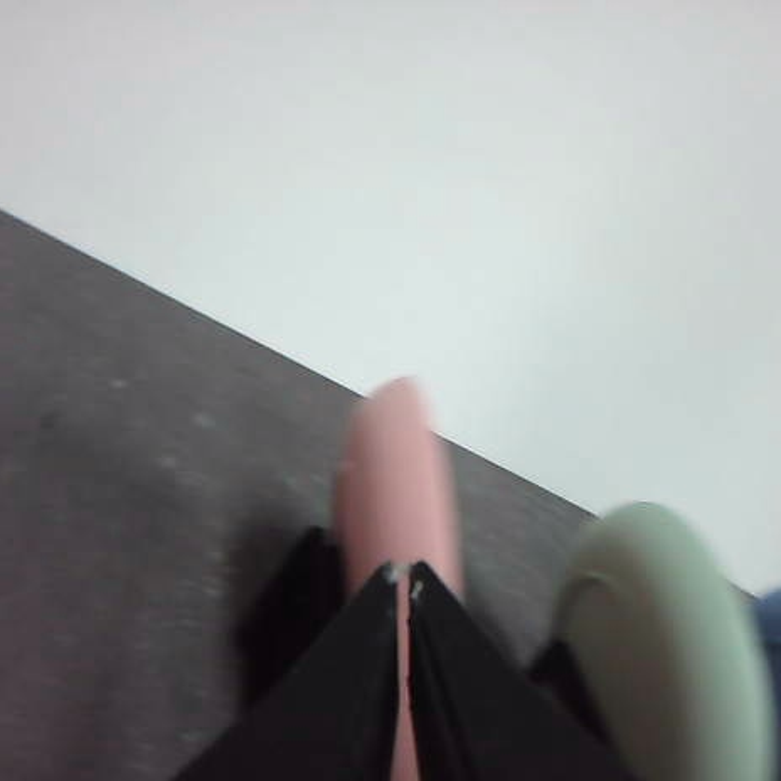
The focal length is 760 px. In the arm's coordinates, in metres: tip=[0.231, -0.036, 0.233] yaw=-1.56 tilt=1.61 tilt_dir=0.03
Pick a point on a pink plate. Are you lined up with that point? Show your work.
Pink plate: pixel (394, 463)
Where the gripper would land if lowered straight down: below the picture
Error right in the picture ≈ 0.021 m
Error up in the picture ≈ 0.164 m
Picture right, in the arm's axes = (cos(yaw), sin(yaw)) = (cos(-1.56), sin(-1.56)) = (0.011, -1.000)
Picture up, in the arm's axes = (-sin(yaw), cos(yaw)) = (1.000, 0.011)
Move = error right · picture right + error up · picture up = 0.021 · (0.011, -1.000) + 0.164 · (1.000, 0.011) = (0.164, -0.019) m
New position = tip + move = (0.231, -0.036) + (0.164, -0.019) = (0.395, -0.055) m
Length of the move = √(0.164² + (-0.019)²) = 0.165 m
Lined up (within 0.02 m)? 0.165 ≥ 0.02, so no
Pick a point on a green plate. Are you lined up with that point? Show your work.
Green plate: pixel (669, 647)
Where the gripper would land if lowered straight down: below the picture
Error right in the picture ≈ 0.173 m
Error up in the picture ≈ 0.180 m
Picture right, in the arm's axes = (cos(yaw), sin(yaw)) = (cos(-1.56), sin(-1.56)) = (0.011, -1.000)
Picture up, in the arm's axes = (-sin(yaw), cos(yaw)) = (1.000, 0.011)
Move = error right · picture right + error up · picture up = 0.173 · (0.011, -1.000) + 0.180 · (1.000, 0.011) = (0.182, -0.171) m
New position = tip + move = (0.231, -0.036) + (0.182, -0.171) = (0.413, -0.207) m
Length of the move = √(0.182² + (-0.171)²) = 0.250 m
Lined up (within 0.02 m)? 0.250 ≥ 0.02, so no
